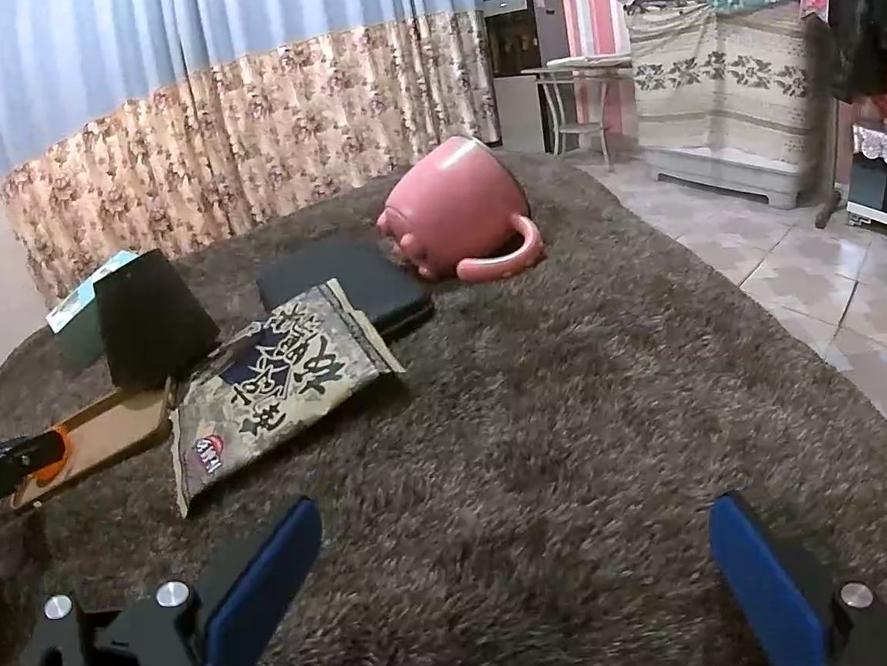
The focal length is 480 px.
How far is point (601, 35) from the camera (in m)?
2.164
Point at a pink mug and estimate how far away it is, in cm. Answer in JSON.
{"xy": [457, 206], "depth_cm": 25.7}
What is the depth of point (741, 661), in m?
0.093
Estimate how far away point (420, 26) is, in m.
2.175
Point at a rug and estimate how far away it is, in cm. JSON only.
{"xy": [512, 651], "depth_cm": 10.7}
